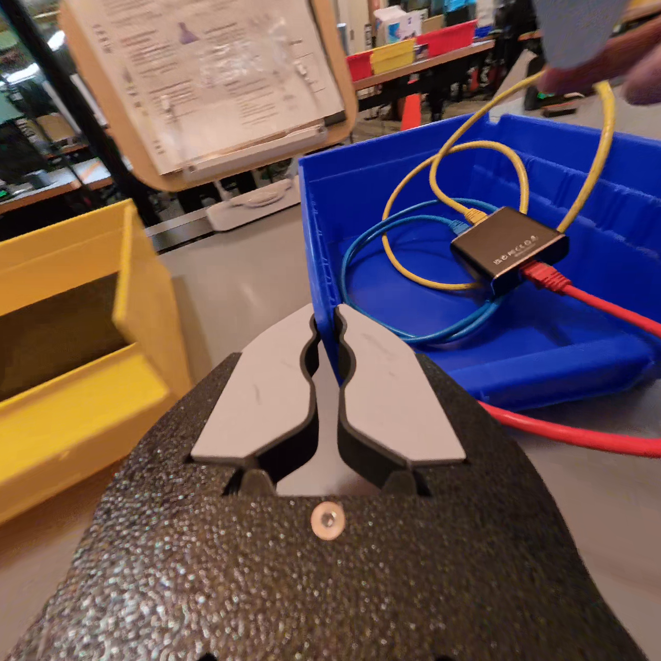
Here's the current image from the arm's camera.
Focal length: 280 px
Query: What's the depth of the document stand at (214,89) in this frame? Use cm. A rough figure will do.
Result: ~38 centimetres
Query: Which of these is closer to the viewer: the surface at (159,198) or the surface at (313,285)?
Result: the surface at (313,285)
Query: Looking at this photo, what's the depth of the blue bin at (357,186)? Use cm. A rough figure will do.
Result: ~32 centimetres
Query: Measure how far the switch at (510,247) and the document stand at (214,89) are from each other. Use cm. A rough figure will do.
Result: ~43 centimetres
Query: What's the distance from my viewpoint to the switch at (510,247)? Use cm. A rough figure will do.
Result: ~19 centimetres
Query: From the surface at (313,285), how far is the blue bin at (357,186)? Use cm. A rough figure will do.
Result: ~24 centimetres
